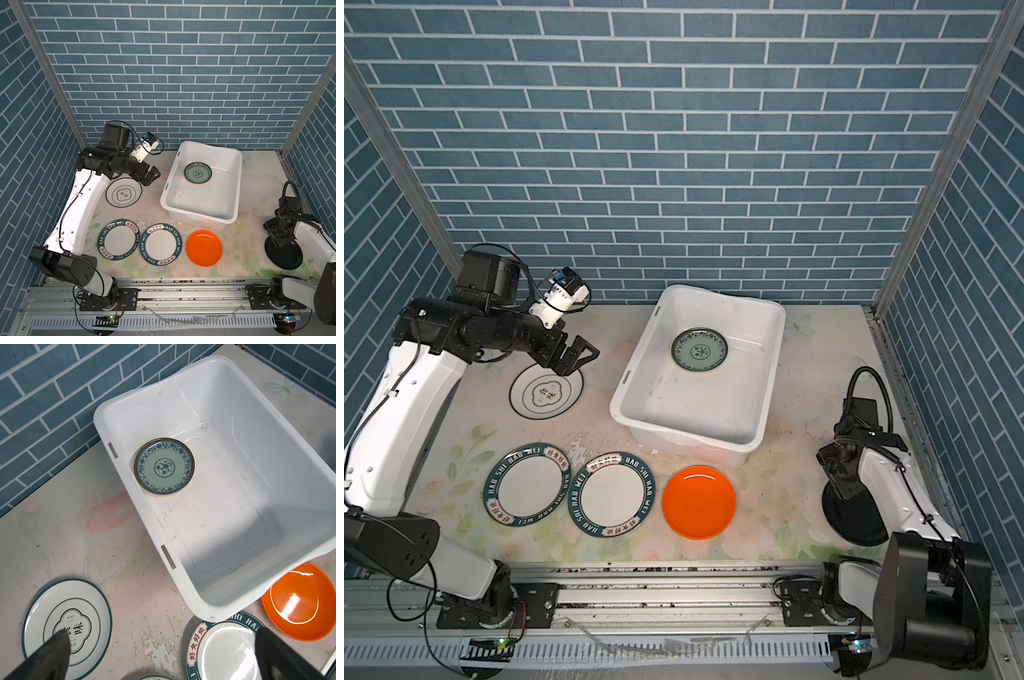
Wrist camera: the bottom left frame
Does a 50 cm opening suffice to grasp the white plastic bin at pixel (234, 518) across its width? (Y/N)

Y.

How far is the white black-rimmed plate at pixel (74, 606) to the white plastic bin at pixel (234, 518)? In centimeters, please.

About 40 cm, straight-line.

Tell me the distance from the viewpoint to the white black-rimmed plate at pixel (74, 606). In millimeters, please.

Somewhere near 400 mm.

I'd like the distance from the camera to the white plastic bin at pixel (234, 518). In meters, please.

About 0.45 m from the camera.

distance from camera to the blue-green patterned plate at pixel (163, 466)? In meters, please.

I'd say 0.47 m.

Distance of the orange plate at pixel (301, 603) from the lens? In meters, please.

Somewhere near 0.39 m.

